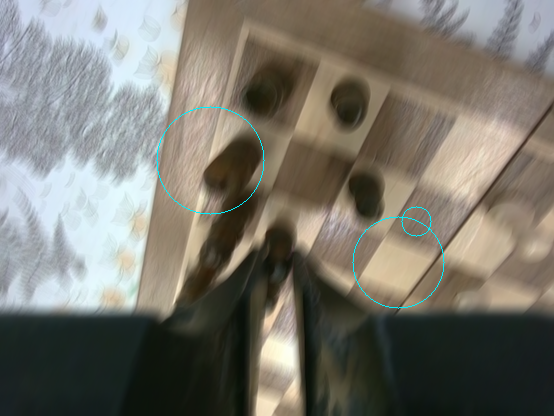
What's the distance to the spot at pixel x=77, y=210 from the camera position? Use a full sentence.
In this image, the depth of the spot at pixel x=77, y=210 is roughly 21.5cm.
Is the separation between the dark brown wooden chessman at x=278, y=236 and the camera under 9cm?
No.
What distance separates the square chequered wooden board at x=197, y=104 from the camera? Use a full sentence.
The square chequered wooden board at x=197, y=104 appears at a camera distance of 14.7cm.
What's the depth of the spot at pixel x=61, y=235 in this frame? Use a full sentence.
The range from the camera to the spot at pixel x=61, y=235 is 22.7cm.
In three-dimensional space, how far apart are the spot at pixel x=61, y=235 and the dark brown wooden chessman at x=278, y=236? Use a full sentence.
Measured point to point, the spot at pixel x=61, y=235 and the dark brown wooden chessman at x=278, y=236 are 16.5cm apart.
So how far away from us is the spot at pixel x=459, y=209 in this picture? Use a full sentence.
Measured from the camera, the spot at pixel x=459, y=209 is 15.3cm away.
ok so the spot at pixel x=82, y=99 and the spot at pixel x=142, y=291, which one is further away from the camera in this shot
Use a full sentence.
Between the spot at pixel x=142, y=291 and the spot at pixel x=82, y=99, the one that lies farther from the camera is the spot at pixel x=142, y=291.
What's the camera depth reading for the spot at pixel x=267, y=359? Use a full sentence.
The distance between the lens and the spot at pixel x=267, y=359 is 22.3cm.
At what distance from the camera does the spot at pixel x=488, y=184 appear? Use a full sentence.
The spot at pixel x=488, y=184 lies at roughly 14.6cm from the camera.
